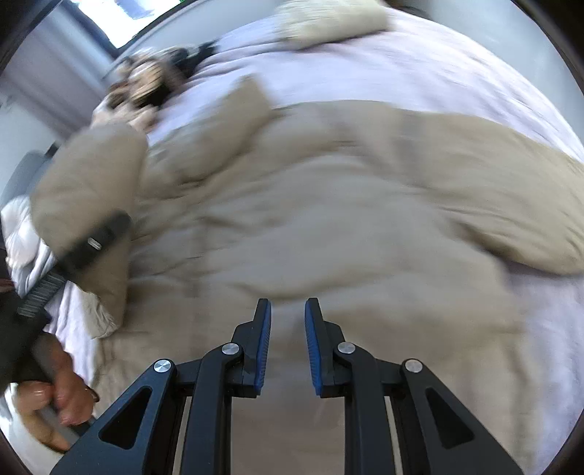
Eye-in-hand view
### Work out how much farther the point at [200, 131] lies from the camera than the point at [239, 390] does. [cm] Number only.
16.3

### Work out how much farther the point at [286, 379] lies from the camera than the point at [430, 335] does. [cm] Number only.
2.7

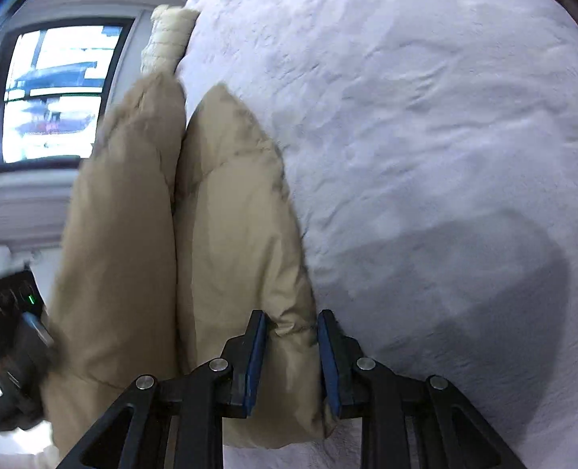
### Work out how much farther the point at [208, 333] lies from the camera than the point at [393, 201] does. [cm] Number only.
3.0

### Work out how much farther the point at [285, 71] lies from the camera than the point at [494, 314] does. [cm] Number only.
9.3

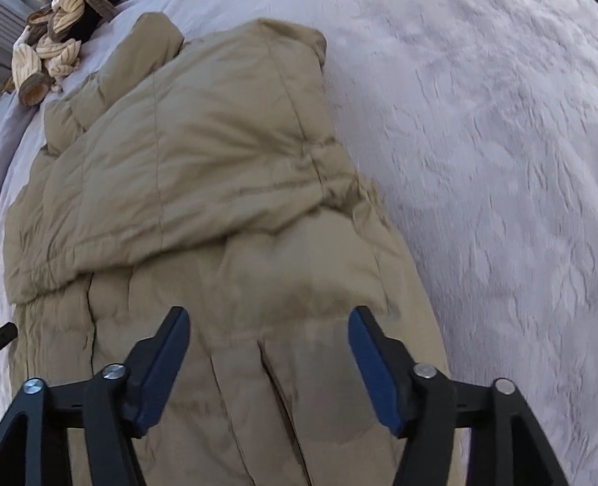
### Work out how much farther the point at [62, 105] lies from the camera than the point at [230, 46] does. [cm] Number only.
9.4

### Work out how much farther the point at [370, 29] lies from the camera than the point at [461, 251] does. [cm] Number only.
5.4

